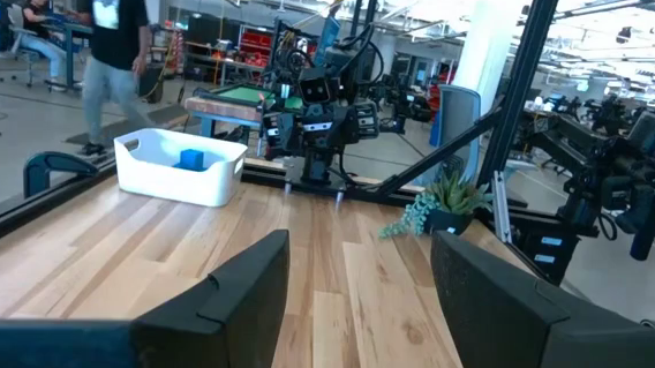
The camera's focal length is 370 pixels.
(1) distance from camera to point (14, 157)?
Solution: About 298.1 cm
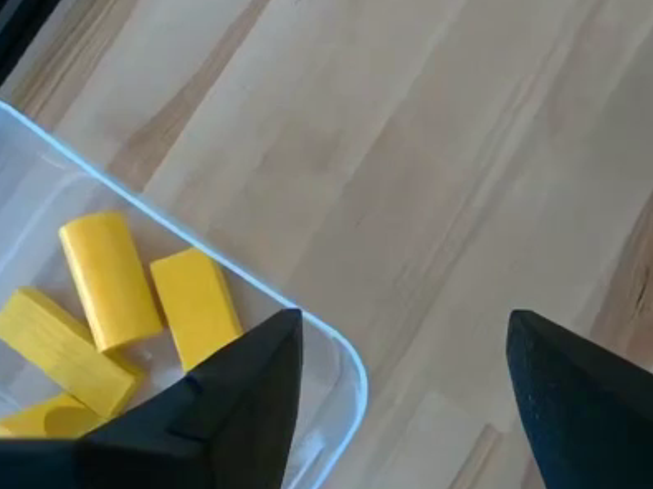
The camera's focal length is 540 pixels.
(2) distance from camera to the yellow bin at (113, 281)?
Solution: About 25.2 cm
